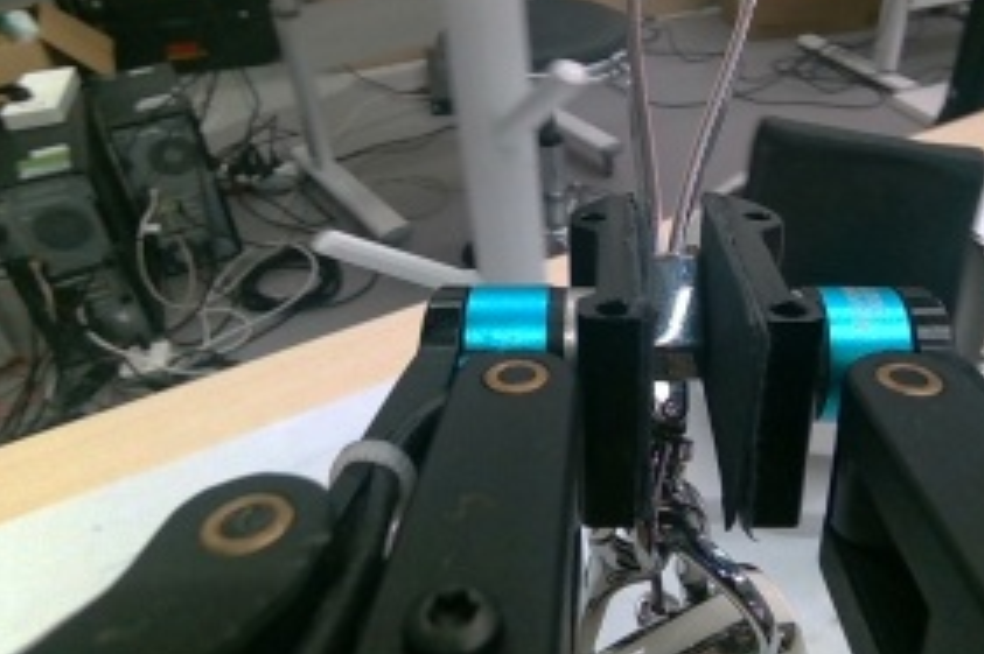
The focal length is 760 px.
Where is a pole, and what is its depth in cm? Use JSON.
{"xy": [488, 47], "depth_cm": 19.0}
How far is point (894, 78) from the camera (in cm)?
243.3
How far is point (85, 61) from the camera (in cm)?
208.6
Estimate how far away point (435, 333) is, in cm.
9.0
